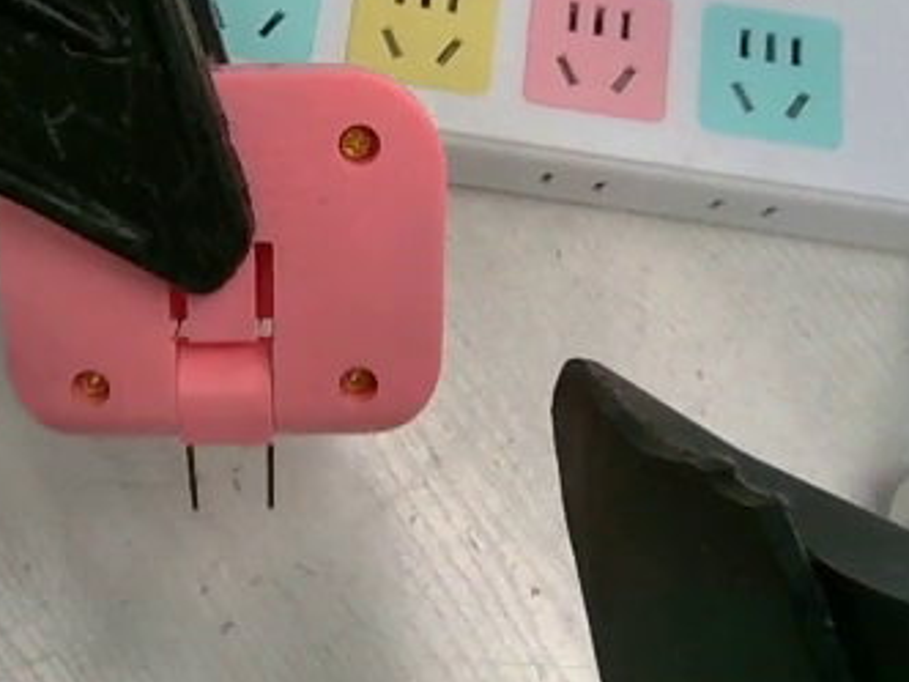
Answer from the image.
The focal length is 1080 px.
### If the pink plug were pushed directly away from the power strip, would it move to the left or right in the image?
left

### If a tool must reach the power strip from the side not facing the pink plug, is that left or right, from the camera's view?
right

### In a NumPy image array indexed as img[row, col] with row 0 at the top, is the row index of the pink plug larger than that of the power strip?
yes

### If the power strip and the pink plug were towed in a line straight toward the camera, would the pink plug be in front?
yes

